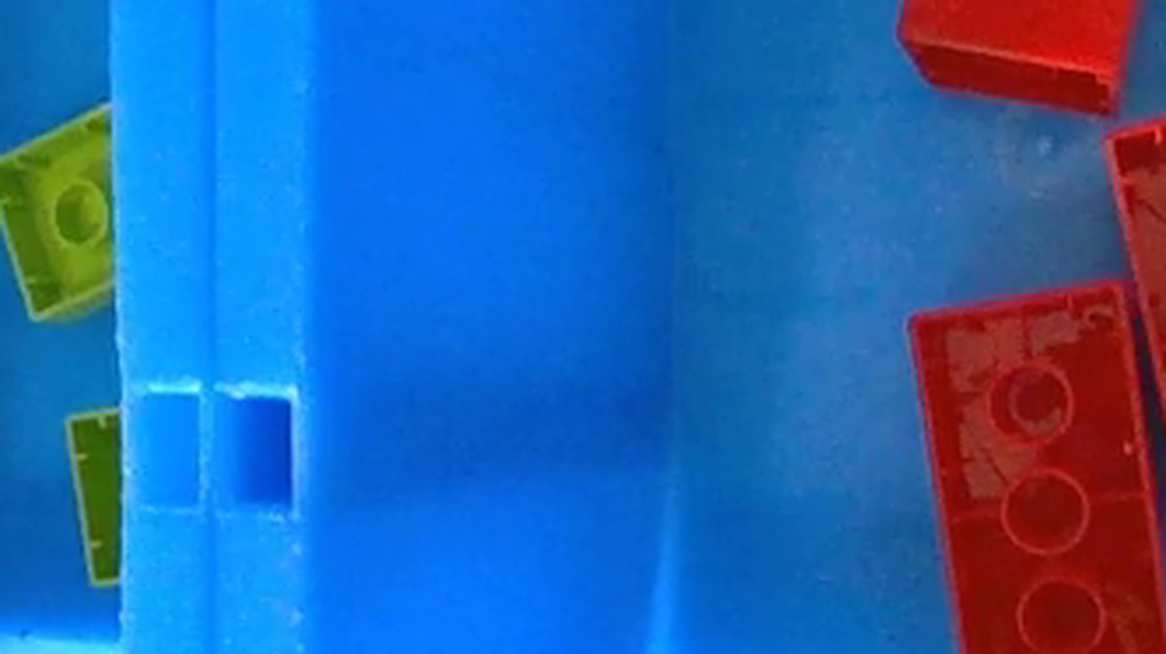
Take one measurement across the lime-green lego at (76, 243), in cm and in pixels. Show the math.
Actual size ≈ 3.3 cm
Edges: (45, 138), (95, 306)
Apparent size = √((95 − 45)² + (306 − 138)²) = 175 px
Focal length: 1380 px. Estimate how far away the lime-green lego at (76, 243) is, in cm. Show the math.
Distance = focal length × actual size ÷ apparent size = 1380 × 3.3 ÷ 175 = 26.0 cm
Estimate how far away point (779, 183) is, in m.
0.234
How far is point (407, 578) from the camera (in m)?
0.157
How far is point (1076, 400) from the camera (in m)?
0.202
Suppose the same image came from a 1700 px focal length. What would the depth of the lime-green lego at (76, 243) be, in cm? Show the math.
Distance = focal length × actual size ÷ apparent size = 1700 × 3.3 ÷ 175 = 32.1 cm
